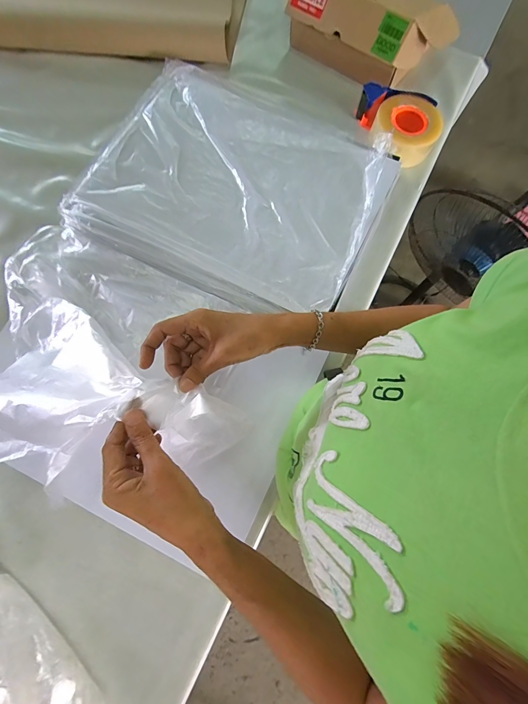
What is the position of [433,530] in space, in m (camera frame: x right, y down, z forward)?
(0.092, 0.096, 0.172)

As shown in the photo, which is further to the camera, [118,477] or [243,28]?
[243,28]

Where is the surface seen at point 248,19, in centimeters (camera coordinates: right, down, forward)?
(-3.8, -81.2, 77.7)

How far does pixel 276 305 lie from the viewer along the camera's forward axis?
540 millimetres

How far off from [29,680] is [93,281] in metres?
0.557

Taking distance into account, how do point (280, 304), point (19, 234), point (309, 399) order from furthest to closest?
point (19, 234) > point (280, 304) > point (309, 399)

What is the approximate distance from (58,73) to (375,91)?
0.707 metres

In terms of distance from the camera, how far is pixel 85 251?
562 millimetres

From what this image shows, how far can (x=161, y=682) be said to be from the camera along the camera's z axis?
420mm

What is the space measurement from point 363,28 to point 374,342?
2.430ft

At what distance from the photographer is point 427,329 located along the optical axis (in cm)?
25.6

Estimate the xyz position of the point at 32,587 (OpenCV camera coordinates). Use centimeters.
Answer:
(-32.3, 32.9, 44.5)

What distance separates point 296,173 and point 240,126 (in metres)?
0.153

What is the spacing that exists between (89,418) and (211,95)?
0.677m

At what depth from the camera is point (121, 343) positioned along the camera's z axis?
1.729 feet

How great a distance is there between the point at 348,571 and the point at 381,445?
82 mm

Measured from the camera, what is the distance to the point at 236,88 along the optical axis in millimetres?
682

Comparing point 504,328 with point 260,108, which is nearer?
point 504,328

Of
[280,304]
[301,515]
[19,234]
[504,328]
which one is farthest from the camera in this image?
[19,234]

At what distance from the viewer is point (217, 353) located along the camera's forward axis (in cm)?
31.6

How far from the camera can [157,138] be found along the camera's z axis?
624 millimetres

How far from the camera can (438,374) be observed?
21.4 centimetres

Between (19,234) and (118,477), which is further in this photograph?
(19,234)
